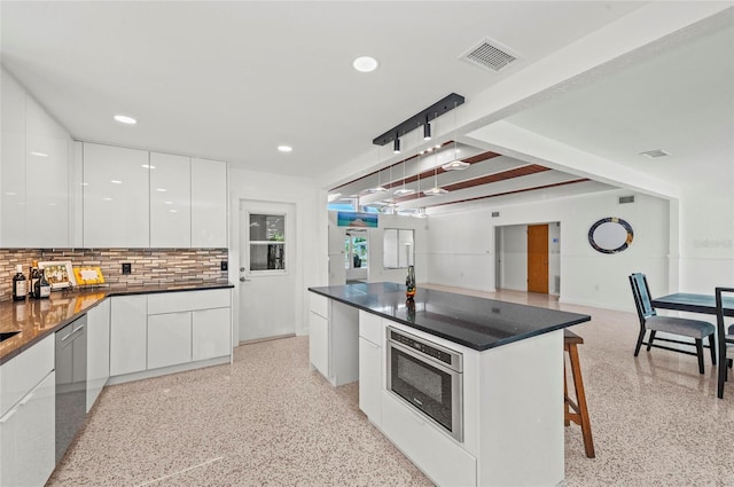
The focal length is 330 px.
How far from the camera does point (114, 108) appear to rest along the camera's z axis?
2611 millimetres

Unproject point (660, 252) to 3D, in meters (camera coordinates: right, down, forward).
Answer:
(5.63, 0.18, 6.31)

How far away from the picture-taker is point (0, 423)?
4.51ft

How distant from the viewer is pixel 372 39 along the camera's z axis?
176 centimetres

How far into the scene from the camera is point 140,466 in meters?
2.06

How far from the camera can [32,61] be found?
77.2 inches

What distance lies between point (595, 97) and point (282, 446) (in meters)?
3.47

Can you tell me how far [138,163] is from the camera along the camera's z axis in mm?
3656

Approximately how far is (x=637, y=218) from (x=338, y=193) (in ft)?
19.6

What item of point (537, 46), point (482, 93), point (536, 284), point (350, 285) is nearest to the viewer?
point (537, 46)

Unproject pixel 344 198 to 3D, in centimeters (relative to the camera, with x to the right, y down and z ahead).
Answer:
(-54, -108, 796)

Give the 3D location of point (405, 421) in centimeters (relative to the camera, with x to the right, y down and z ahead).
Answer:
(24, 112, 207)

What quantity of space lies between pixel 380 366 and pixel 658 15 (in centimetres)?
243

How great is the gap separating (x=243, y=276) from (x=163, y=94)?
109 inches

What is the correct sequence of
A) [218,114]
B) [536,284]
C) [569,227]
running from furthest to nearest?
1. [536,284]
2. [569,227]
3. [218,114]

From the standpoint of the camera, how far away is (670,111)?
2760 mm

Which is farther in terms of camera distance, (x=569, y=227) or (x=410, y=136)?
(x=569, y=227)

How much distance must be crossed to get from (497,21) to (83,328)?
339cm

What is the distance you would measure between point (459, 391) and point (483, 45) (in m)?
1.85

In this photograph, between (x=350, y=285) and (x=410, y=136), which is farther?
(x=350, y=285)

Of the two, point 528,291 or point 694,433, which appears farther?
point 528,291

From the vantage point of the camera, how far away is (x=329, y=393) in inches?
119

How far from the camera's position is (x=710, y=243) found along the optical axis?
225 inches
